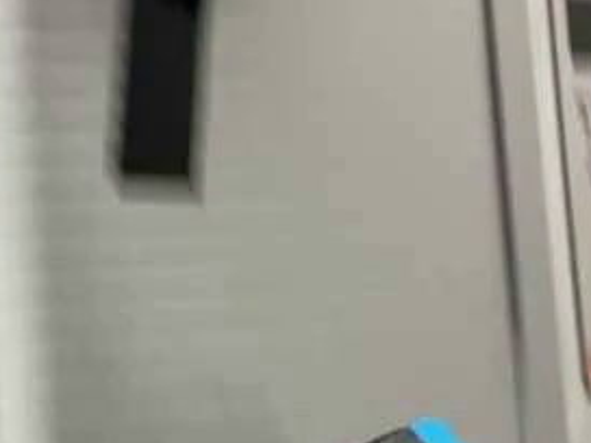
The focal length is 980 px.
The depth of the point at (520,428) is 12 centimetres.
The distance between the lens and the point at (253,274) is 11 centimetres.
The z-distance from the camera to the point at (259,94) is 11 centimetres.
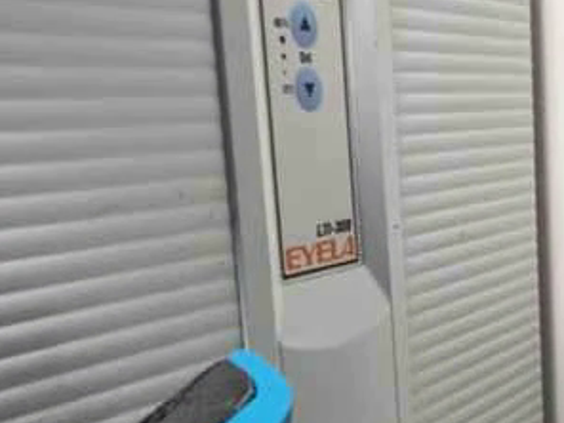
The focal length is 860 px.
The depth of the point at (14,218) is 10 centimetres.
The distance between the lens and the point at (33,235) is 10 centimetres.
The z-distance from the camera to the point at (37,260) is 10 centimetres.
